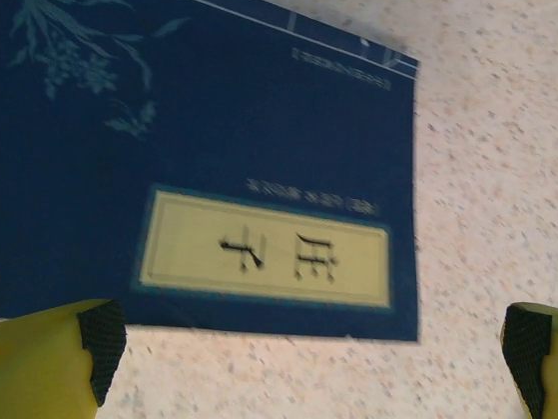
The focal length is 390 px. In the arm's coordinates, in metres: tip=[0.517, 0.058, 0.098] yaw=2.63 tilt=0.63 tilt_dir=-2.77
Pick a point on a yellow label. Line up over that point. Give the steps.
Yellow label: pixel (270, 254)
Where the gripper would land: (256, 278)
Gap right in the image ≈ 0.006 m
Gap up in the image ≈ 0.008 m
Image right, in the arm's axes = (cos(yaw), sin(yaw)) = (cos(2.63), sin(2.63)) = (-0.872, 0.490)
Image up, in the arm's axes = (-sin(yaw), cos(yaw)) = (-0.490, -0.872)
Move = gap right × image right + gap up × image up = 0.006 × (-0.872, 0.490) + 0.008 × (-0.490, -0.872) = (-0.009, -0.004) m
Goal = tip + move = (0.517, 0.058) + (-0.009, -0.004) = (0.508, 0.054) m
Length of the move = √((-0.009)² + (-0.004)²) = 0.010 m
Lined up before moving (within 0.02 m)? 0.010 < 0.02, so yes
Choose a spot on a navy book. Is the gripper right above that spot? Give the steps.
Navy book: pixel (185, 129)
Where the gripper would land: (256, 278)
Gap right in the image ≈ -0.021 m
Gap up in the image ≈ 0.052 m
Image right, in the arm's axes = (cos(yaw), sin(yaw)) = (cos(2.63), sin(2.63)) = (-0.872, 0.490)
Image up, in the arm's axes = (-sin(yaw), cos(yaw)) = (-0.490, -0.872)
Move = gap right × image right + gap up × image up = -0.021 × (-0.872, 0.490) + 0.052 × (-0.490, -0.872) = (-0.007, -0.056) m
Goal = tip + move = (0.517, 0.058) + (-0.007, -0.056) = (0.510, 0.002) m
Length of the move = √((-0.007)² + (-0.056)²) = 0.056 m
Lined up (within 0.02 m)? 0.056 ≥ 0.02, so no
